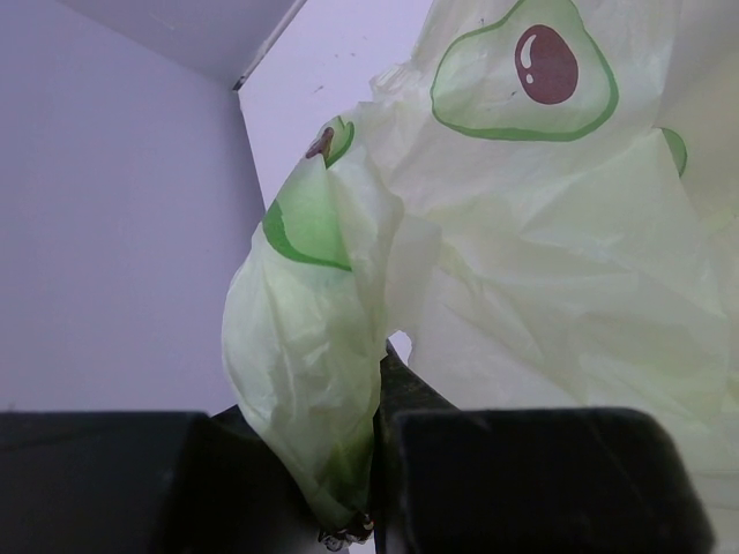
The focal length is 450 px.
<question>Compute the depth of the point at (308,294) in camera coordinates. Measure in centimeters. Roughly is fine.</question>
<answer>It's roughly 8 centimeters from the lens.</answer>
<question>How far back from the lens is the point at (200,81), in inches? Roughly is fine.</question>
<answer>About 25 inches from the camera.</answer>
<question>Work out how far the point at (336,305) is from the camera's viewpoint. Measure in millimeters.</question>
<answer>86 millimeters, roughly.</answer>
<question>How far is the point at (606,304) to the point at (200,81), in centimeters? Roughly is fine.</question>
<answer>Somewhere around 62 centimeters.</answer>
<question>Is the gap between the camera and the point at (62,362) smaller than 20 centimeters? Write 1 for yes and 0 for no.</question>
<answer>0</answer>
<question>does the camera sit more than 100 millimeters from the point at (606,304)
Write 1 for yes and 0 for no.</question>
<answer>1</answer>
